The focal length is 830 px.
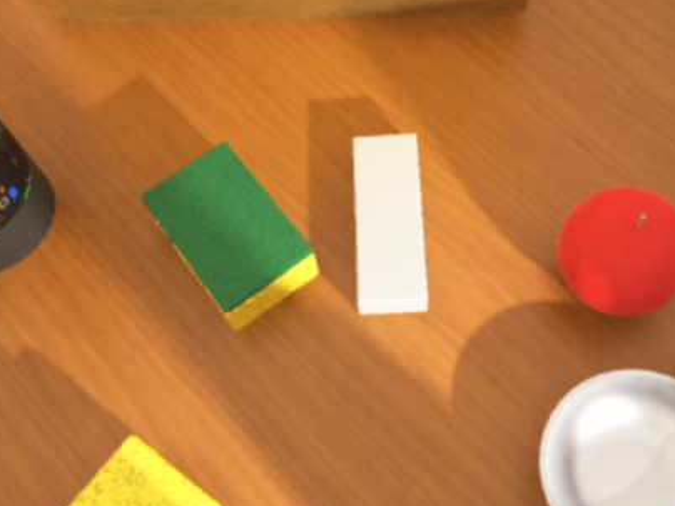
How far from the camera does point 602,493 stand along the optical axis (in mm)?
451

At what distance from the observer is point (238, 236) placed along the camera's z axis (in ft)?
1.633

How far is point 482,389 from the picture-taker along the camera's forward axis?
0.484 meters

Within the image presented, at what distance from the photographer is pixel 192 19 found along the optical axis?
2.008 ft

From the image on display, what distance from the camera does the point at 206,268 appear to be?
491mm

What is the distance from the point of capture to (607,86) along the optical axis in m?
0.562

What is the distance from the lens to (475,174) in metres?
0.543

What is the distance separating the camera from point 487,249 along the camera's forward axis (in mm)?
520
